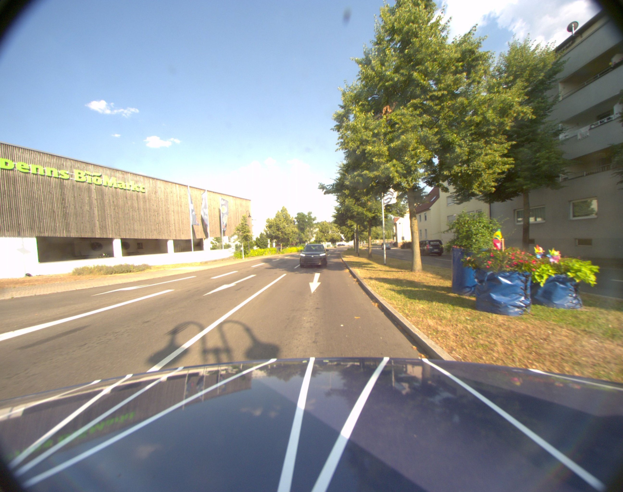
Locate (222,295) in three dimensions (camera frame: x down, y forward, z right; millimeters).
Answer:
(1660, 7684, -3163)

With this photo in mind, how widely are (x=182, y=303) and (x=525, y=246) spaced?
2134 centimetres

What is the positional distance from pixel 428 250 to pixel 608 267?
12927 mm

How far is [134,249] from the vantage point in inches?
957

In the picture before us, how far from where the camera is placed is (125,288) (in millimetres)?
9751

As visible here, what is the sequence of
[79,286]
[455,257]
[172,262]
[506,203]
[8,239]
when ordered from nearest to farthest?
[455,257]
[79,286]
[8,239]
[506,203]
[172,262]

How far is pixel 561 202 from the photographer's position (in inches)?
604

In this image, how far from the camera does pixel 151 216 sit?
20770 mm

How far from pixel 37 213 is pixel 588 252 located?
35749mm

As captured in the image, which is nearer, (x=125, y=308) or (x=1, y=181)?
(x=125, y=308)

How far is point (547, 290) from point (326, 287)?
595cm

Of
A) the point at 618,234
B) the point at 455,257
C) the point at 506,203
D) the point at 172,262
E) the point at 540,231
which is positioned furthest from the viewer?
the point at 172,262

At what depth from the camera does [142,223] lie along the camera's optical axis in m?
20.1

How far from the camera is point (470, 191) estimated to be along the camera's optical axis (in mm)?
7946

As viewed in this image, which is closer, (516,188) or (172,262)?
(516,188)

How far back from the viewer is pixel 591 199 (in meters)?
13.7

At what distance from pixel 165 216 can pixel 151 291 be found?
16366 millimetres

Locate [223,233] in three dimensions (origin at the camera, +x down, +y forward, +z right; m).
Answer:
(-1.80, 26.74, -10.95)

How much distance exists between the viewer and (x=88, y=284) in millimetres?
10595

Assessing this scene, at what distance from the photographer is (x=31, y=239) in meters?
14.2

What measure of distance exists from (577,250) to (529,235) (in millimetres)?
3561

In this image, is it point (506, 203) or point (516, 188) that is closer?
point (516, 188)

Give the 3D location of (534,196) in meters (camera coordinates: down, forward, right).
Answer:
(-4.07, 17.28, 17.54)
